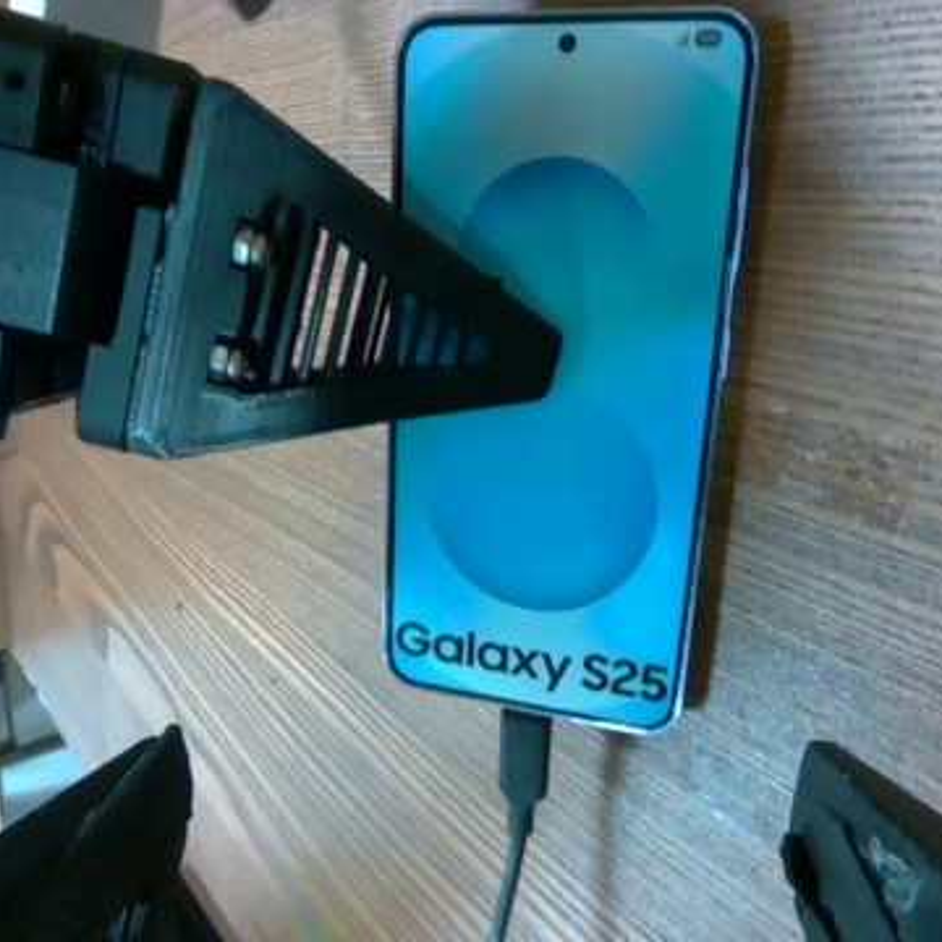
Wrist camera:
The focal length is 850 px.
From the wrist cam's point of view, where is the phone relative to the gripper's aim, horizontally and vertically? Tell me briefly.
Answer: Just 0.6 in to the right and 2.6 in up.
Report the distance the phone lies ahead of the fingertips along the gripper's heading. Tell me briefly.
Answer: It's 4.0 in.
